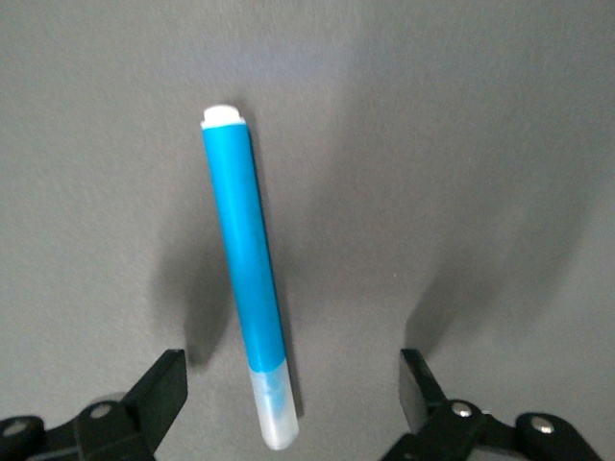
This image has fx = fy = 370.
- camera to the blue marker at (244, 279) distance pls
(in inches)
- It's roughly 5.2 in from the lens.
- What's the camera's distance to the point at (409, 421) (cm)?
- 13.3 cm from the camera.
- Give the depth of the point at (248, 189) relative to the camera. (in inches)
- Depth: 5.0 in.
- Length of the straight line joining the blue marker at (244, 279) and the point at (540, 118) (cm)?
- Approximately 12.2 cm.
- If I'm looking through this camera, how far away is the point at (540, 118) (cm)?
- Looks like 13.5 cm.
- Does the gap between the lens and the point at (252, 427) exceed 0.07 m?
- Yes.
